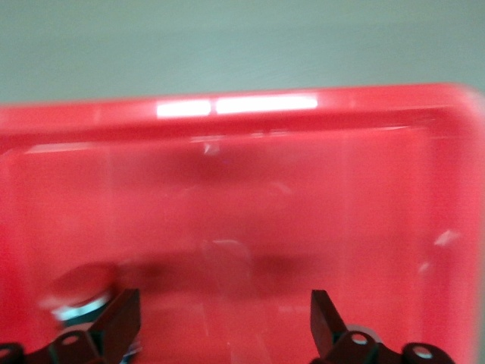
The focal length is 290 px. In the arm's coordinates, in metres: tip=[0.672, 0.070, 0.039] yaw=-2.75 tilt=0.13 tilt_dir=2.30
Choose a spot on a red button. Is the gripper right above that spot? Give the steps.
Red button: pixel (76, 284)
Spot straight below the gripper: (227, 260)
Error right in the picture ≈ -0.102 m
Error up in the picture ≈ -0.010 m
Picture right, in the arm's axes = (cos(yaw), sin(yaw)) = (cos(-2.75), sin(-2.75)) = (-0.924, -0.382)
Picture up, in the arm's axes = (-sin(yaw), cos(yaw)) = (0.382, -0.924)
Move = error right · picture right + error up · picture up = -0.102 · (-0.924, -0.382) + (-0.010) · (0.382, -0.924) = (0.090, 0.048) m
Goal = tip + move = (0.672, 0.070) + (0.090, 0.048) = (0.762, 0.118) m
Distance to move = √(0.090² + 0.048²) = 0.102 m
Lined up (within 0.02 m)? 0.102 ≥ 0.02, so no
